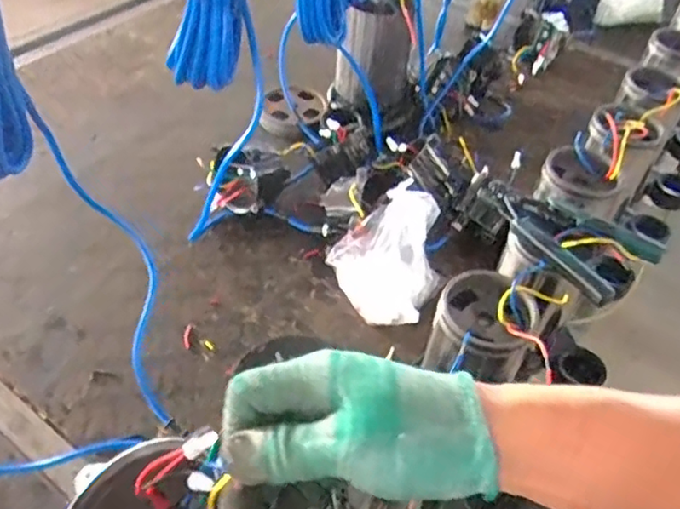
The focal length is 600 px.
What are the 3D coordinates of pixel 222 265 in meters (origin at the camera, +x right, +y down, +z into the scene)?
(-0.158, 0.015, 0.809)

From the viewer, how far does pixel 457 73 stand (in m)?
1.016

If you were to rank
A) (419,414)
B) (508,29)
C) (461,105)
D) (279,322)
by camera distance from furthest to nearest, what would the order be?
1. (508,29)
2. (461,105)
3. (279,322)
4. (419,414)

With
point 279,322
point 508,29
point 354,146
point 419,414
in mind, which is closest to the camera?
point 419,414

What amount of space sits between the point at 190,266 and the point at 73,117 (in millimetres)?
447

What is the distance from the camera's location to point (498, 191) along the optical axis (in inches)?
25.20

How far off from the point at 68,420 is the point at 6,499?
9.0 centimetres

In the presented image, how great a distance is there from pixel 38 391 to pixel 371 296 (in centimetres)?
39.3

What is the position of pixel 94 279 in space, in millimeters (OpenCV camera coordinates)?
(-321, 33, 785)

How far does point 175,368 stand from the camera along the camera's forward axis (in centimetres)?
68.3

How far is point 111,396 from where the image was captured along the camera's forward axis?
661 millimetres

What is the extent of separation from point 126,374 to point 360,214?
1.103ft

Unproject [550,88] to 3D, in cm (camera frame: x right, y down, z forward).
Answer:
(40.8, -32.2, 116.2)

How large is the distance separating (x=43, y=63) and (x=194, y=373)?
0.711 meters

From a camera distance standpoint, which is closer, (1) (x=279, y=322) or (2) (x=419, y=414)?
(2) (x=419, y=414)

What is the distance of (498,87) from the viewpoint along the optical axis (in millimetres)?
1111

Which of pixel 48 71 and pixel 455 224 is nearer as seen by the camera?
pixel 455 224

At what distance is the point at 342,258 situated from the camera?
77.7 cm

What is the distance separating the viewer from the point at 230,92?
1.108 metres

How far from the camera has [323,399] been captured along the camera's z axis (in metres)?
0.297

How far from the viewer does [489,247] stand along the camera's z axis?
800 millimetres

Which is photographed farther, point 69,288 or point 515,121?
point 515,121

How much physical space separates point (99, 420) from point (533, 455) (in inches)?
19.98
